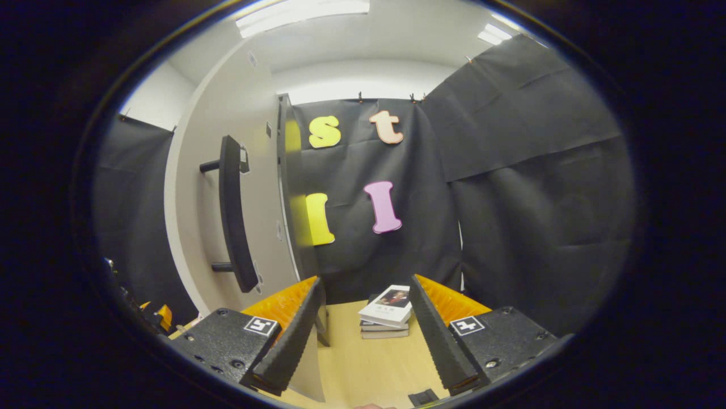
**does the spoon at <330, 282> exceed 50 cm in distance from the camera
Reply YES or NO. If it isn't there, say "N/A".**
N/A

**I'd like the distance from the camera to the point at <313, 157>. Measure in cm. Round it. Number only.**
95

